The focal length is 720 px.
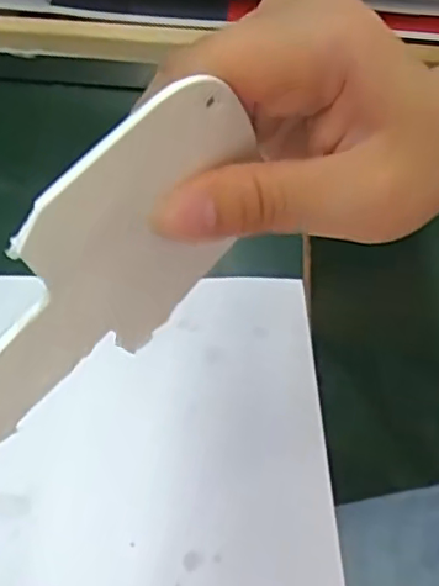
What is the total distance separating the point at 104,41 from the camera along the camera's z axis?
47.0 centimetres

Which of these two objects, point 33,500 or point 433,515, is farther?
point 433,515

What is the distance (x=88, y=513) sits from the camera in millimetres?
337

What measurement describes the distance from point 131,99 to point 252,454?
0.277 metres

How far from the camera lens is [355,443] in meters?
1.149

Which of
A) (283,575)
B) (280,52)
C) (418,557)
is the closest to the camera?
(280,52)

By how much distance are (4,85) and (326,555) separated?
1.129ft

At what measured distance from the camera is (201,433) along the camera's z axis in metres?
0.358

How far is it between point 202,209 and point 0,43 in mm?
357

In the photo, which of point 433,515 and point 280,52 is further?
point 433,515

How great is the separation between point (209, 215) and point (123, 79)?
1.149ft

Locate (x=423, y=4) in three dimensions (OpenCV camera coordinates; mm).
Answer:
(140, -197, 473)

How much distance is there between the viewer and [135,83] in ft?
1.631

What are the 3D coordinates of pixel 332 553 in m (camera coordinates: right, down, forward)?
(0.048, 0.109, 0.334)

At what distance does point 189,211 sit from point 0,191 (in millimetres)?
304

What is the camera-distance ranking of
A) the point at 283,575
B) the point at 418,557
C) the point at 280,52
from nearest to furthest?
the point at 280,52, the point at 283,575, the point at 418,557

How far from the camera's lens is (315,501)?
0.345 metres

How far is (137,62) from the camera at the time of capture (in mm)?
482

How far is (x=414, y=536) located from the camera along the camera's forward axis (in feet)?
1.599

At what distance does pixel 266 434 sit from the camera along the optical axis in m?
0.361

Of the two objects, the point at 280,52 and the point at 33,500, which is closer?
the point at 280,52

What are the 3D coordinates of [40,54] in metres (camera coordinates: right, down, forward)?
(-0.122, -0.162, 0.474)

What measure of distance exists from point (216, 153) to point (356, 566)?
1.224 feet
